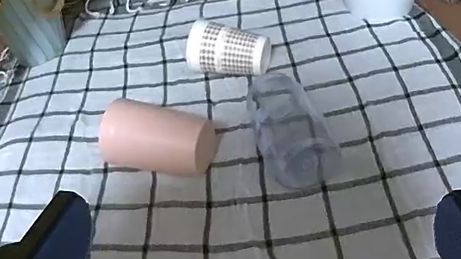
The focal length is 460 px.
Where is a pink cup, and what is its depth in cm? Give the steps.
Location: (157, 136)
Edges: (99, 129), (217, 150)
Span in the image = sqrt((217 - 99)^2 + (150 - 129)^2) = 120 px
Real span: about 12.4 cm
Distance from the camera = focal length * real span / span in the image = 460 * 12.4 / 120 = 47.5 cm
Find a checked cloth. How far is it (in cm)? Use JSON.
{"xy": [368, 228], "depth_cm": 38.5}
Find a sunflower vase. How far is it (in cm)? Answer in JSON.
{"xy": [28, 19], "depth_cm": 65.1}
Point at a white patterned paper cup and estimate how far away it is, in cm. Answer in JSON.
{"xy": [228, 46], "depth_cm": 56.6}
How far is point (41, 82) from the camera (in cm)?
65.7
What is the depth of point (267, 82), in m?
0.572
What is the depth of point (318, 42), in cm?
63.3
